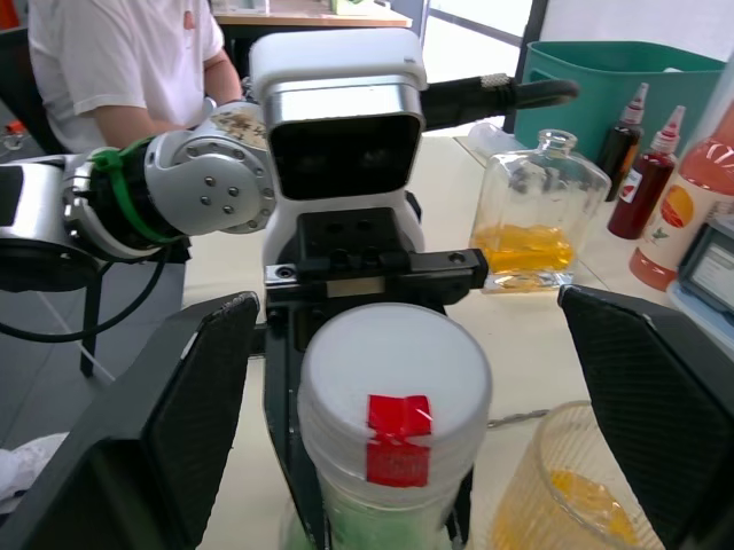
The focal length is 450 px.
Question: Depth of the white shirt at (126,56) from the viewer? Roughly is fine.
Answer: 818 millimeters

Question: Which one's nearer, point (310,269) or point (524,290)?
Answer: point (310,269)

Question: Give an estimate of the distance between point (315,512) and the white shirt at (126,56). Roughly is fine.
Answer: 944 millimeters

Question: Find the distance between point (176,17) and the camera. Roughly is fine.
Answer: 926 millimeters

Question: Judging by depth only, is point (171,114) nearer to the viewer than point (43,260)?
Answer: no

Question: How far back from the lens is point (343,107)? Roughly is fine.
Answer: 111 millimeters

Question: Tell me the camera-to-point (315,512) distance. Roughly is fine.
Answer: 107 millimeters

